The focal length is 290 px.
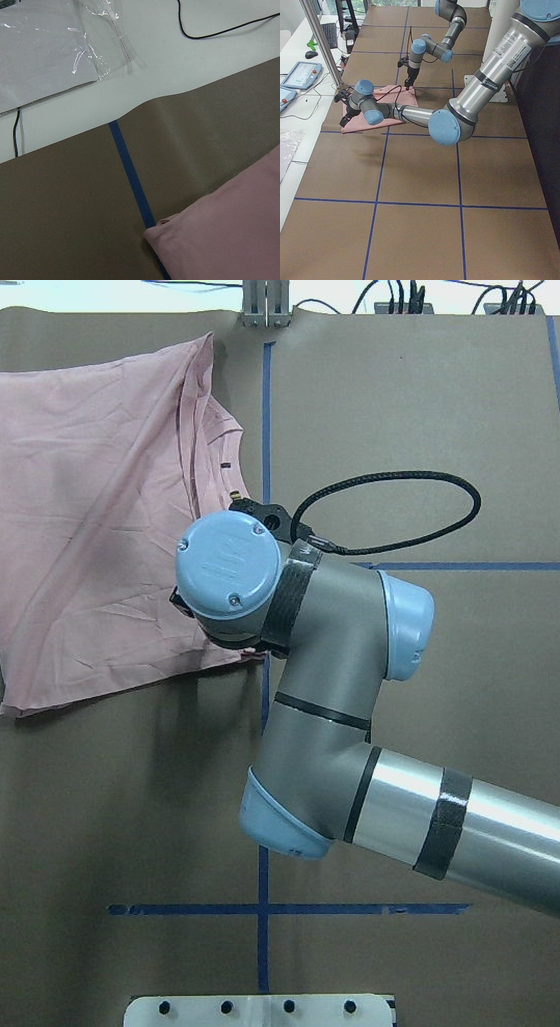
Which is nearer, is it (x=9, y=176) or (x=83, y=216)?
(x=83, y=216)

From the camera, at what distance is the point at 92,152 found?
318mm

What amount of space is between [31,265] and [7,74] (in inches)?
15.58

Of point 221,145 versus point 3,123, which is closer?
point 221,145

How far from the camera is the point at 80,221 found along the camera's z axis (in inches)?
11.10

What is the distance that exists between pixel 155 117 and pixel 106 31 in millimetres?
326

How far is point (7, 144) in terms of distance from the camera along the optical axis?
0.475 m

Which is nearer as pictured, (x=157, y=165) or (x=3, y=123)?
(x=157, y=165)

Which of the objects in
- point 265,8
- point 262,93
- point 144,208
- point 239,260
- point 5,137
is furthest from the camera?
point 265,8

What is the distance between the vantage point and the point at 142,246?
261mm

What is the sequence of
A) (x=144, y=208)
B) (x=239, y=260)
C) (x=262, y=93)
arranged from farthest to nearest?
1. (x=262, y=93)
2. (x=144, y=208)
3. (x=239, y=260)

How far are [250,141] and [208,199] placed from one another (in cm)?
7.7

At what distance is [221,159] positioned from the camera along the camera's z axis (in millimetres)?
289

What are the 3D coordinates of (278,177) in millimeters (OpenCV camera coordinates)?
(130, 36, 271)

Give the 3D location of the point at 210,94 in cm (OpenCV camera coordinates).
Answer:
(8.0, -5.2, 33.0)

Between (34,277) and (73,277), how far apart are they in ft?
0.122

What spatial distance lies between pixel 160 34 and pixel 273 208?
399mm

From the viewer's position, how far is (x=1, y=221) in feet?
0.970

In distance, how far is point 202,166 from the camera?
0.289m

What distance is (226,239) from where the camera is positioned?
0.826 feet

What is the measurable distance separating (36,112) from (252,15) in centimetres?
42.9

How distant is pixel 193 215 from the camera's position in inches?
10.43

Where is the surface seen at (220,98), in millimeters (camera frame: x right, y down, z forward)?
(91, -47, 326)
